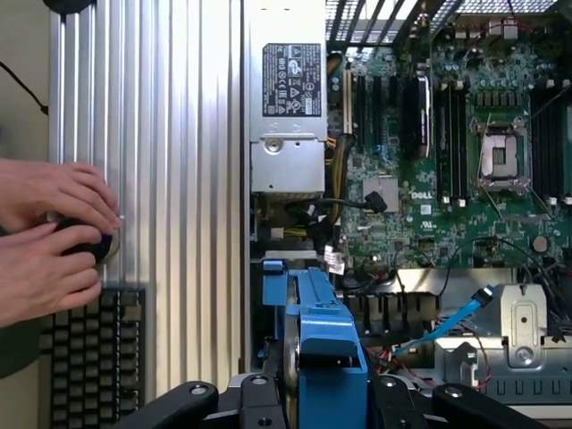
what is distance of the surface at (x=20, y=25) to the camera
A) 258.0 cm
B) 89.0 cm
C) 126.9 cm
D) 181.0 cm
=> C)
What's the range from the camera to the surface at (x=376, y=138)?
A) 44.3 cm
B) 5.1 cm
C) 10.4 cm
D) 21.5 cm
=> A)
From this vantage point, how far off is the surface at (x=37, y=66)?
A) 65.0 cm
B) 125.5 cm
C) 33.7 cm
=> B)
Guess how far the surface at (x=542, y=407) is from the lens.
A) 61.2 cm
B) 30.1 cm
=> B)
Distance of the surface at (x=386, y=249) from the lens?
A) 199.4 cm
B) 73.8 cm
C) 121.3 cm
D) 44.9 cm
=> D)
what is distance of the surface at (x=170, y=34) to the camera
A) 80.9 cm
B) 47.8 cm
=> B)
